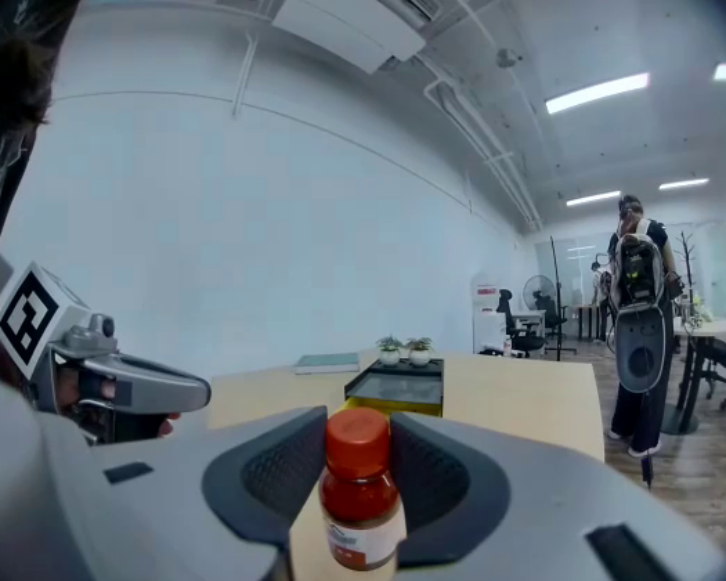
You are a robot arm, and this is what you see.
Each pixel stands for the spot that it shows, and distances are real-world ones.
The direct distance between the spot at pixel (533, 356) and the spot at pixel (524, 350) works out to 0.34 m.
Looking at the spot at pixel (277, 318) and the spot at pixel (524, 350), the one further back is the spot at pixel (524, 350).
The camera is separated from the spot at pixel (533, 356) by 2.42 m.
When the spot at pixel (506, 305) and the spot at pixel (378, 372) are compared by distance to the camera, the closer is the spot at pixel (378, 372).
